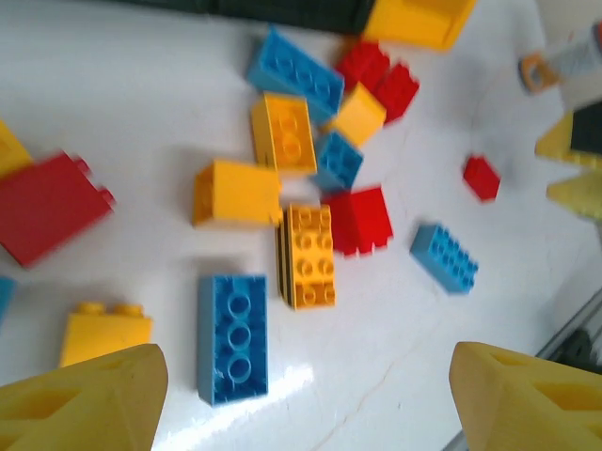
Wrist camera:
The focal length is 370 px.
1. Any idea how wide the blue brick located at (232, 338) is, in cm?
3.7 cm
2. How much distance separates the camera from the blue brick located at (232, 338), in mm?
196 mm
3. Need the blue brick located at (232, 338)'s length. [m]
0.063 m
